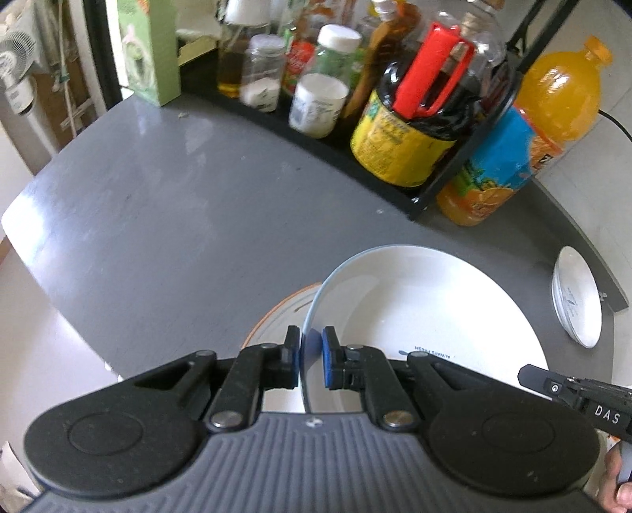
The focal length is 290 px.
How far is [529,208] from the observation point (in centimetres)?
41.1

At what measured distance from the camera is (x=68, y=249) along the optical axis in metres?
0.218

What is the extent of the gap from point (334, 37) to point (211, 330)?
29.1 centimetres

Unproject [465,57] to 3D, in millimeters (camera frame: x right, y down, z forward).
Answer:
(126, -169, 176)

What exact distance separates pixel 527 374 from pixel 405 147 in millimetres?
229

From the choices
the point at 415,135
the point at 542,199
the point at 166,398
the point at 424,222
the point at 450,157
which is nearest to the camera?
the point at 166,398

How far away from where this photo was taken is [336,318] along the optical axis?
17.3cm

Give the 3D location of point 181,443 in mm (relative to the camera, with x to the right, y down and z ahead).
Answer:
(-27, 37, 47)

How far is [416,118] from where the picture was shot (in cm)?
23.5

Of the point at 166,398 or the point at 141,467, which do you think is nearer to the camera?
the point at 141,467

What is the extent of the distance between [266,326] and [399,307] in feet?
0.317

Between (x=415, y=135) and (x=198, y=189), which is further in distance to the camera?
(x=198, y=189)

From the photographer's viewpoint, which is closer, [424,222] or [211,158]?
[211,158]

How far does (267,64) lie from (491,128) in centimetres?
23.6

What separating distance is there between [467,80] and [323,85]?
154 mm

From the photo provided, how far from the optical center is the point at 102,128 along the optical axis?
28.3 cm

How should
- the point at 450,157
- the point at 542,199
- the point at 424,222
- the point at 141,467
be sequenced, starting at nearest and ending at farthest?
the point at 141,467 → the point at 450,157 → the point at 424,222 → the point at 542,199

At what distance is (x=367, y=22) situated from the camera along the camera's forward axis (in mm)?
218

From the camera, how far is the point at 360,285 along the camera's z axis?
184mm

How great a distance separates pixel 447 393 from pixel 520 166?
0.270 meters

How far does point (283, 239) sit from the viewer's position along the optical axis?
0.279m

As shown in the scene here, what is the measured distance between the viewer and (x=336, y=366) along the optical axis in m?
0.101

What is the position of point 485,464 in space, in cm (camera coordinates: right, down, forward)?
(3.4, 4.0, 4.0)
